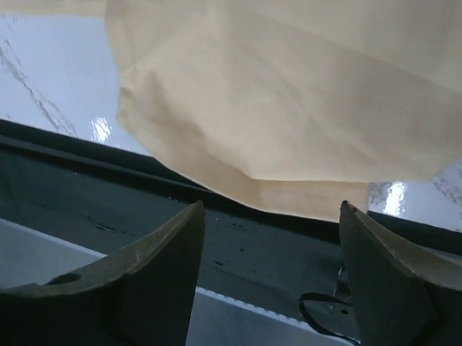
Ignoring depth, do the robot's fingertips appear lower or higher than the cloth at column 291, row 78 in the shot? The robot's fingertips are lower in the shot.
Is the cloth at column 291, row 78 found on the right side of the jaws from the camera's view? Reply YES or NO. YES.
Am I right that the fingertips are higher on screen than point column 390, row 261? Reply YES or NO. YES.
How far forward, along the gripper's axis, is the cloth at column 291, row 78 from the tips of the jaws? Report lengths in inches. I'd say 3.1 in.
